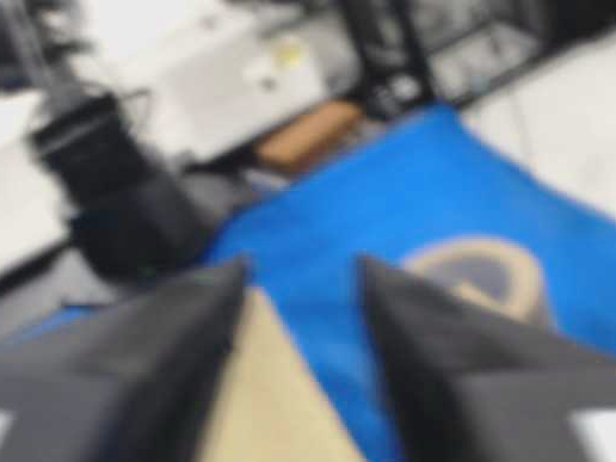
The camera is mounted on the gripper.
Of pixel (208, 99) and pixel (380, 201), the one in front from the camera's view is pixel (380, 201).
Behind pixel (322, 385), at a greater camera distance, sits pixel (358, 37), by 38.7 cm.
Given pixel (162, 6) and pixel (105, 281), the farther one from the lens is pixel (162, 6).
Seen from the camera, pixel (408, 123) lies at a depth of 78.2 cm.
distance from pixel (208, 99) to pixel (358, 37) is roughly 226.7 cm
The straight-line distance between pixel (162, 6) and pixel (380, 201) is 355.2 cm.
